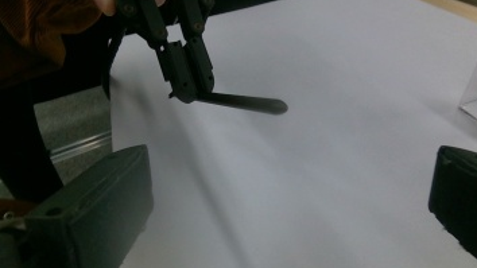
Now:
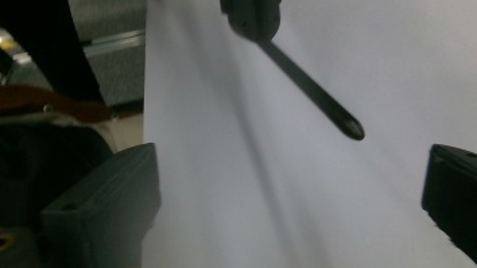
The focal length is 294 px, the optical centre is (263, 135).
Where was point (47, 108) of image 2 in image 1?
[9, 214]
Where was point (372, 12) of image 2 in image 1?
[303, 76]
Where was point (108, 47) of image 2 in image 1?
[69, 154]
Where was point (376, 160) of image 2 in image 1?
[330, 187]
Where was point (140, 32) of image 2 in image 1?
[100, 135]
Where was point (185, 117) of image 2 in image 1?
[155, 185]
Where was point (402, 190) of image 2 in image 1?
[356, 207]
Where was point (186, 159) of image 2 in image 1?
[160, 221]
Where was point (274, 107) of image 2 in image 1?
[234, 161]
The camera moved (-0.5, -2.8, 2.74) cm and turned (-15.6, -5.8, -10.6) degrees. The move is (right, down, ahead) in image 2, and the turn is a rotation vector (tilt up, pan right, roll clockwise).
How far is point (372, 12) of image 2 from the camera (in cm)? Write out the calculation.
In image 1: (303, 76)
Lens distortion: small
With the camera's turn undone = (303, 76) rotated by (15.6, 5.8, 10.6) degrees = (359, -4)
Shift in y = -4 - 12 = -16 px
Pixels from centre = -4 - 135 = -139 px
Depth = (focal length * move down - pixels from centre * move ahead) / shift = (294 * (-2.8) - (-139) * 2.74) / (-16) = (-823.2 - (-380.86)) / (-16) = -442.34 / (-16) = 27.6 cm
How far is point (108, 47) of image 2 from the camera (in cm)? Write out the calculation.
In image 1: (69, 154)
Lens distortion: small
With the camera's turn undone = (69, 154) rotated by (15.6, 5.8, 10.6) degrees = (110, 42)
Shift in y = 42 - 47 = -5 px, too small to triangulate
Estimated depth ~ 126.4 cm
